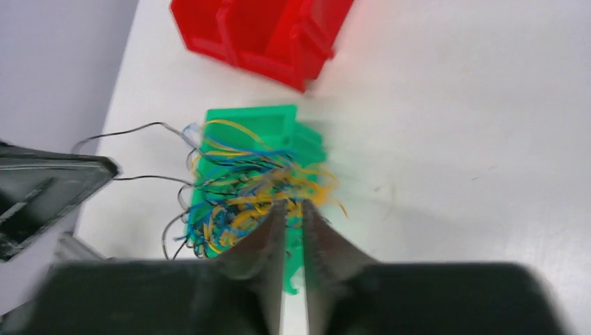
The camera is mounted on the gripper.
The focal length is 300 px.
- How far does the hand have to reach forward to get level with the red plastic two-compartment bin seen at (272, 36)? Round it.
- Around 32 centimetres
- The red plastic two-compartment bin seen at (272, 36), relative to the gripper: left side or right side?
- Left
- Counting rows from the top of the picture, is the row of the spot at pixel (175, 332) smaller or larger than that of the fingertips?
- Larger
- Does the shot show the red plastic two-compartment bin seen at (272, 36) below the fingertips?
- No
